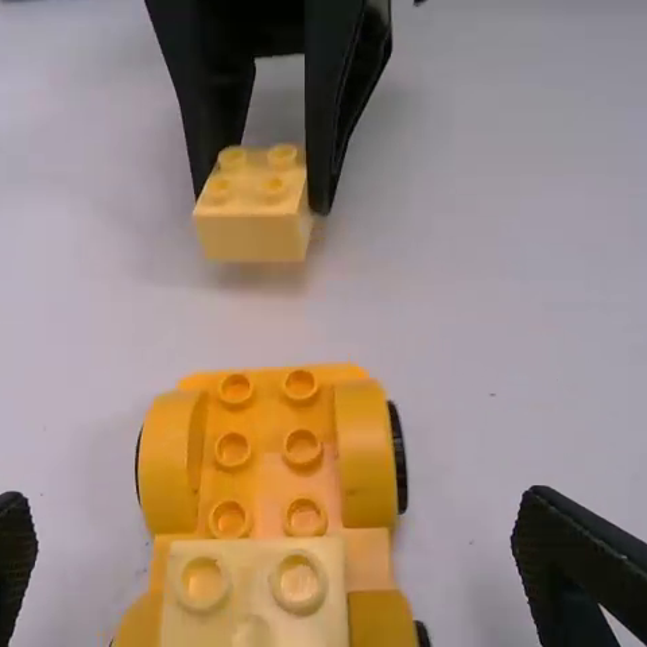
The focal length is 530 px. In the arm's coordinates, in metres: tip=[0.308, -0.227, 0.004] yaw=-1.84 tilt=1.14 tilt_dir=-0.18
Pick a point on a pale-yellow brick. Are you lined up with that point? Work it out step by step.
Pale-yellow brick: at (252, 605)
Where the gripper would land, going straight down: (279, 526)
Gap right in the image ≈ -0.005 m
Gap up in the image ≈ -0.013 m
Image right, in the arm's axes = (cos(yaw), sin(yaw)) = (cos(-1.84), sin(-1.84)) = (-0.266, -0.964)
Image up, in the arm's axes = (-sin(yaw), cos(yaw)) = (0.964, -0.266)
Move = gap right × image right + gap up × image up = -0.005 × (-0.266, -0.964) + (-0.013) × (0.964, -0.266) = (-0.011, 0.008) m
Goal = tip + move = (0.308, -0.227) + (-0.011, 0.008) = (0.297, -0.219) m
Distance to move = √((-0.011)² + 0.008²) = 0.014 m
Lined up (within 0.02 m)? 0.014 < 0.02, so yes
